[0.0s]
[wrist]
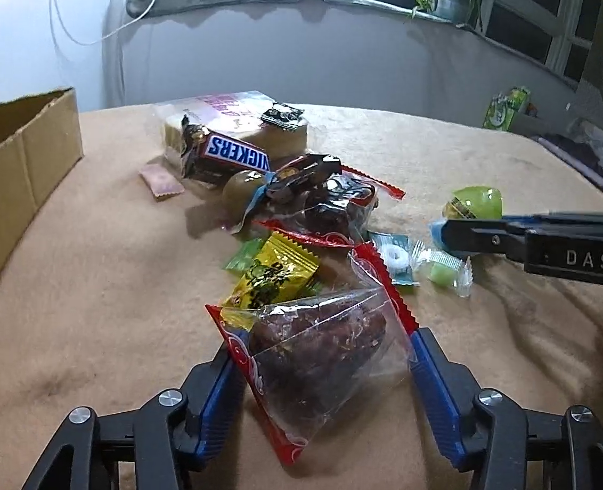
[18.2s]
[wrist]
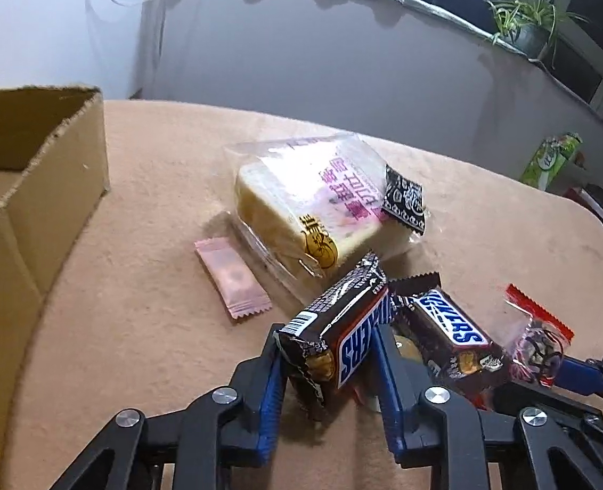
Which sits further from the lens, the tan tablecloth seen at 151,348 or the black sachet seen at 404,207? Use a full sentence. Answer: Between the black sachet seen at 404,207 and the tan tablecloth seen at 151,348, the greater distance from the camera belongs to the black sachet.
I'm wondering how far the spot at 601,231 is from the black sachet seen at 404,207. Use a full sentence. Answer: The Euclidean distance from the black sachet seen at 404,207 to the spot at 601,231 measures 45.9cm.
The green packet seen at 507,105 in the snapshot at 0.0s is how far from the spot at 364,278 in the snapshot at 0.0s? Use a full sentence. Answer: distance from the spot at 364,278 in the snapshot at 0.0s to the green packet seen at 507,105 in the snapshot at 0.0s is roughly 102.1cm
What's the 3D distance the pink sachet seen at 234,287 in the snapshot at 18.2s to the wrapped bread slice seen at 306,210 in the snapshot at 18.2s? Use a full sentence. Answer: The actual distance between the pink sachet seen at 234,287 in the snapshot at 18.2s and the wrapped bread slice seen at 306,210 in the snapshot at 18.2s is close to 5.0cm.
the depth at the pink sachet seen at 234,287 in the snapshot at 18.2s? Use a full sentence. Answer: Measured from the camera, the pink sachet seen at 234,287 in the snapshot at 18.2s is 15.3cm away.
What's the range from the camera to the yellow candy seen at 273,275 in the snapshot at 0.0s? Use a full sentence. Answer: The distance between the lens and the yellow candy seen at 273,275 in the snapshot at 0.0s is 14.0cm.
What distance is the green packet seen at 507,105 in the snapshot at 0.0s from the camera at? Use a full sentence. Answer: The green packet seen at 507,105 in the snapshot at 0.0s is at a depth of 80.5cm.
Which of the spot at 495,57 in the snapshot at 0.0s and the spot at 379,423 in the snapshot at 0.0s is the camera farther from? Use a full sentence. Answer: Measured from the camera, the farther of the spot at 495,57 in the snapshot at 0.0s and the spot at 379,423 in the snapshot at 0.0s is the spot at 495,57 in the snapshot at 0.0s.
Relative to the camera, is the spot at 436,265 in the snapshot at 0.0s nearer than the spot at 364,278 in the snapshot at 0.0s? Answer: no
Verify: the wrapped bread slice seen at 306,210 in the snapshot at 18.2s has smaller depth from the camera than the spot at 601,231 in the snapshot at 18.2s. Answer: yes
